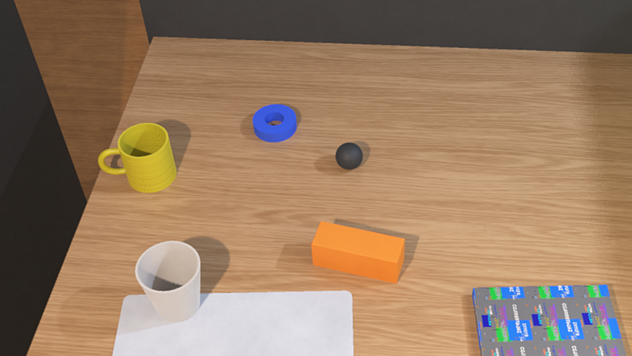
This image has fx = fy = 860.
1. Depth of the ball at (349, 156) from the viewer? Reply in plain English.
The distance from the camera to the ball at (349, 156) comes out to 1.313 metres.
2. Give me the depth of the surface at (233, 254). Reply in plain English.
In camera coordinates, the surface at (233, 254) has a depth of 1.239 metres.
3. Compute the depth of the cup at (171, 275) in camera coordinates. Reply in plain English.
The distance from the camera to the cup at (171, 275) comes out to 1.183 metres.
